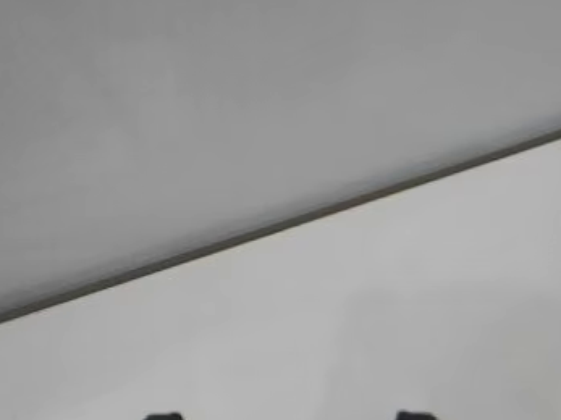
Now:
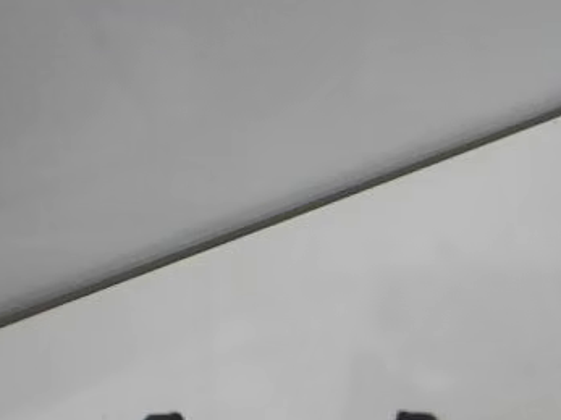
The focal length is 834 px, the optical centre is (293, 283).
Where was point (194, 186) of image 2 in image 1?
[186, 194]
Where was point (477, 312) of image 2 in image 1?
[459, 331]
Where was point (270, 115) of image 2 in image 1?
[266, 126]
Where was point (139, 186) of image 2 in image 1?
[132, 191]
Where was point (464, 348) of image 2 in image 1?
[446, 365]
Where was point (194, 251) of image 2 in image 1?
[180, 260]
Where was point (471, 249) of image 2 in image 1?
[453, 269]
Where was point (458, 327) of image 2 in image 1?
[440, 344]
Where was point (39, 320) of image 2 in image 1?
[22, 324]
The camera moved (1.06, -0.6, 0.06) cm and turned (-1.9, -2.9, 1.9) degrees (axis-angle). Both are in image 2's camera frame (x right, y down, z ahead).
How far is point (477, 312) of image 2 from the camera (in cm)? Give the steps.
In image 1: (459, 331)
Lens distortion: small
With the camera's turn undone = (459, 331) rotated by (1.9, 2.9, -1.9) degrees = (504, 297)
Shift in x = 504 - 477 = 27 px
Pixels from centre = 504 - 293 = 211 px
Depth = (focal length * move right - pixels from centre * move ahead) / shift = (834 * 1.06 - 211 * 0.06) / 27 = (884.04 - 12.66) / 27 = 871.38 / 27 = 32.3 cm
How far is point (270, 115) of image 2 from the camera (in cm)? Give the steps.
In image 1: (266, 126)
Lens distortion: small
With the camera's turn undone = (266, 126) rotated by (1.9, 2.9, -1.9) degrees = (302, 98)
Shift in x = 302 - 270 = 32 px
Pixels from centre = 302 - 293 = 9 px
Depth = (focal length * move right - pixels from centre * move ahead) / shift = (834 * 1.06 - 9 * 0.06) / 32 = (884.04 - 0.54) / 32 = 883.5 / 32 = 27.6 cm
